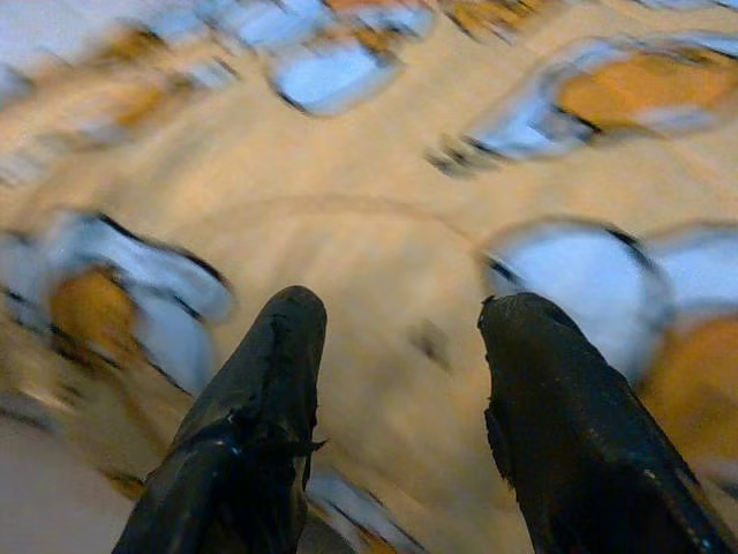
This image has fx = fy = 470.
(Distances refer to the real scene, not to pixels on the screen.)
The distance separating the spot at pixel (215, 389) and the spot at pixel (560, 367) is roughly 0.05 meters.
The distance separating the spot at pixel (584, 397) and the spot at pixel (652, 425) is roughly 0.01 meters.
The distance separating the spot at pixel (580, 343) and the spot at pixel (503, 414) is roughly 0.02 meters.
